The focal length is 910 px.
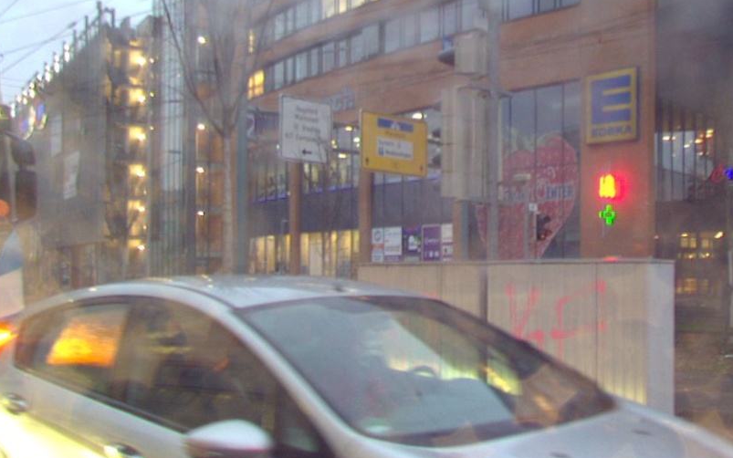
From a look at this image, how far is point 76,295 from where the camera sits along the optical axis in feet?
13.0

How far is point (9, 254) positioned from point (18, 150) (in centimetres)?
96

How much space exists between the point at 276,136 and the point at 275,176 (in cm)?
260

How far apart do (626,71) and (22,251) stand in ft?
115

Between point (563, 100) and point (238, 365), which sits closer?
point (238, 365)

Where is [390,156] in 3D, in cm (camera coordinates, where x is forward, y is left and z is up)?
(3371, -91, 258)

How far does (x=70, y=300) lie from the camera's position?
384cm

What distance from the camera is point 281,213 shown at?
5998cm

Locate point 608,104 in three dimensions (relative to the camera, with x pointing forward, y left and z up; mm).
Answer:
(39634, -10590, 5275)

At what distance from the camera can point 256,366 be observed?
15.4 feet

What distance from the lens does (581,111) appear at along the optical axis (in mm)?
40829

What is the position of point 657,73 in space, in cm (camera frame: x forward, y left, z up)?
(4200, -1350, 698)

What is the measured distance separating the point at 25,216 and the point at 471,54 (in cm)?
454

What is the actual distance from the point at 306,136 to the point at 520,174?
22101mm

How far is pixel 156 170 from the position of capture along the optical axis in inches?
2774

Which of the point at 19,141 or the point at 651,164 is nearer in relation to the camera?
the point at 19,141

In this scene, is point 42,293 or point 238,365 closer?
point 42,293

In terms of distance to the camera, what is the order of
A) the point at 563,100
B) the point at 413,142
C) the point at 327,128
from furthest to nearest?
the point at 563,100 → the point at 413,142 → the point at 327,128

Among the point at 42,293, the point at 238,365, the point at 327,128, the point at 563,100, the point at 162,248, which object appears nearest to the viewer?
the point at 42,293

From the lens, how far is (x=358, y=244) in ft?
173

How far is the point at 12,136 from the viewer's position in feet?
25.8

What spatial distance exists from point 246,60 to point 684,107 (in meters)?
39.9

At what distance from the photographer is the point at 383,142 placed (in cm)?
3349
